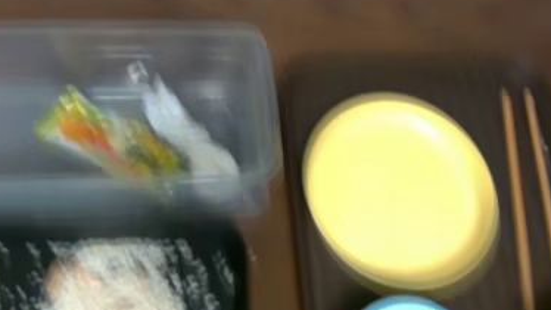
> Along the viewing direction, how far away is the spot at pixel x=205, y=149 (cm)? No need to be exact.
The spot at pixel x=205, y=149 sits about 43 centimetres away.
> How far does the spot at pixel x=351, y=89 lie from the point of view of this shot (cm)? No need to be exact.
Its depth is about 51 centimetres.
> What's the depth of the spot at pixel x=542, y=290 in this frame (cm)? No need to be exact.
I'd estimate 47 centimetres.
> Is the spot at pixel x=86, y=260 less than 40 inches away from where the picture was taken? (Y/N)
Y.
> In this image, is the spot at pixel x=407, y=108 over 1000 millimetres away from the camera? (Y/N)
N.
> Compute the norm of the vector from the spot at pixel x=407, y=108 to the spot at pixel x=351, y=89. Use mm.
It's about 59 millimetres.
